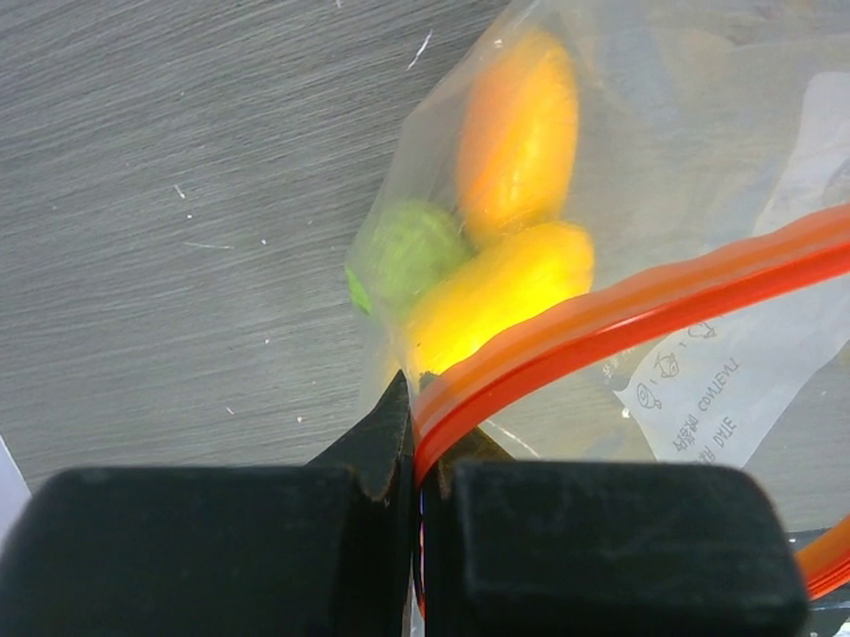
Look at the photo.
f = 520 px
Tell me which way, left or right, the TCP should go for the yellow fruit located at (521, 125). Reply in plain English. To bring the tool in line with the yellow fruit located at (521, 125), nudge it right.
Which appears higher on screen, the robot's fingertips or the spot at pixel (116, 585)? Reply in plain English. In the photo, the robot's fingertips appear higher than the spot at pixel (116, 585).
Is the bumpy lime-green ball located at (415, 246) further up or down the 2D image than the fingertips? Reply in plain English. In the 2D image, the bumpy lime-green ball located at (415, 246) appears further up.
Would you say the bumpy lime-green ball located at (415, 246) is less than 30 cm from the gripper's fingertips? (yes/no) Yes
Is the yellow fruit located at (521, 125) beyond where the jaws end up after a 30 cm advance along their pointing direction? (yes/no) No
